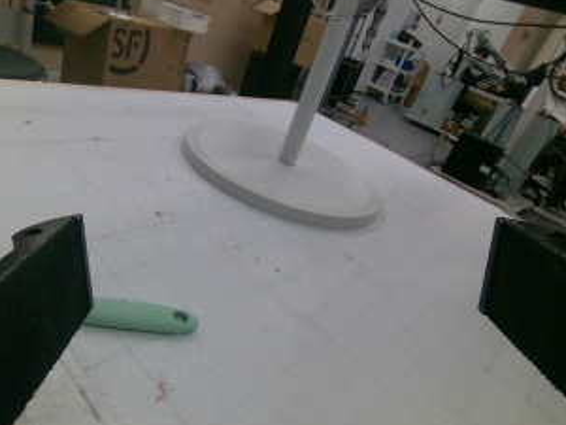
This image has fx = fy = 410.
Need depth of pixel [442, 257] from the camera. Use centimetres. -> The camera is separated from pixel [442, 257] by 38.6 cm.
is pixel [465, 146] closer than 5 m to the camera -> yes
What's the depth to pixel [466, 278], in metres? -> The z-distance from the camera to pixel [466, 278] is 0.366 m.
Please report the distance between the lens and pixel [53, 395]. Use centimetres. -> Pixel [53, 395] lies at roughly 14.4 cm from the camera.
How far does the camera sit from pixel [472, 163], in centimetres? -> In this image, the depth of pixel [472, 163] is roughly 293.4 cm.
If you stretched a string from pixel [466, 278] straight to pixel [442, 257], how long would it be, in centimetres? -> Pixel [466, 278] and pixel [442, 257] sit about 2.9 cm from each other.
